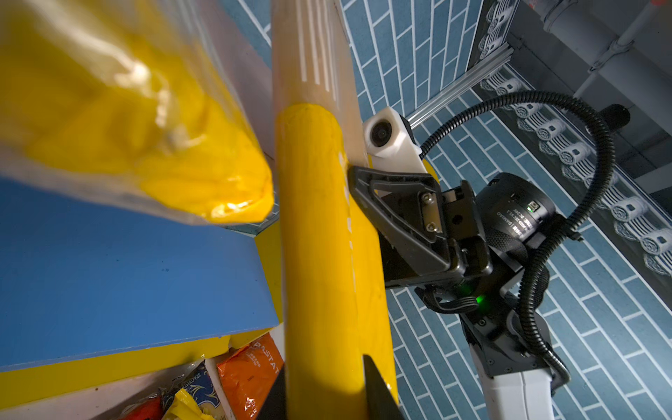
(1) Who is nearer to the camera, the spot at column 496, row 186 or the spot at column 111, row 381?
Solution: spot at column 496, row 186
(2) Estimate, in the real 3D scene, the distance from the spot at column 214, row 373 to the spot at column 111, row 381. (in cm) Just the number.
Solution: 17.6
(3) How much more distant than the spot at column 432, row 278 is the spot at column 214, row 373? (in cm) Just the number.
Solution: 33.1
(4) Relative to the camera, is the spot at column 435, row 31 nearer than the spot at column 158, row 250?
Solution: Nope
(5) What's the depth to the spot at column 186, row 266? (in cm) Just the number.
Solution: 36.8
(6) how far the spot at column 186, row 266 from the spot at column 496, row 186
(in cm) Just the number.
Solution: 41.0
(7) How far are the spot at column 432, row 278 and the spot at column 158, row 250 from each other? (in cm) Just the number.
Solution: 36.3
